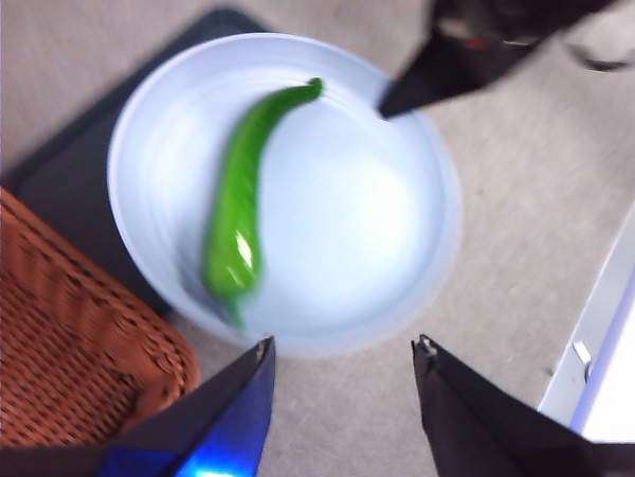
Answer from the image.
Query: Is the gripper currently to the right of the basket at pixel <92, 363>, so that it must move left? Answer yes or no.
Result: yes
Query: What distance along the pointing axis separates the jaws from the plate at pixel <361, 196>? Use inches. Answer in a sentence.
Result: Along where the gripper points, the separation between its tips and the plate at pixel <361, 196> is 8.8 inches.
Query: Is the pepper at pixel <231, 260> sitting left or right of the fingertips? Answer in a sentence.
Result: To reach the pepper at pixel <231, 260>, the hand has to go left.
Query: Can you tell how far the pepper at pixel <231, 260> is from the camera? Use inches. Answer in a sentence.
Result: The z-distance from the camera to the pepper at pixel <231, 260> is 10.2 inches.
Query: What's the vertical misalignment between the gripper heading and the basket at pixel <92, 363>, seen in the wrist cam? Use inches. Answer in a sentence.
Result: Relative to where the jaws point in the wrist view, the basket at pixel <92, 363> is 4.3 inches down.
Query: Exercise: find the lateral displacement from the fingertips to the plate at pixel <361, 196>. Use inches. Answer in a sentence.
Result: Seen from the wrist camera, the plate at pixel <361, 196> is offset from the fingertips by 0.4 inches to the right.
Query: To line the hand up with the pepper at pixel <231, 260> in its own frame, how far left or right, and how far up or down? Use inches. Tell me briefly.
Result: You'd move 2.5 inches to the left and 0.9 inches down.
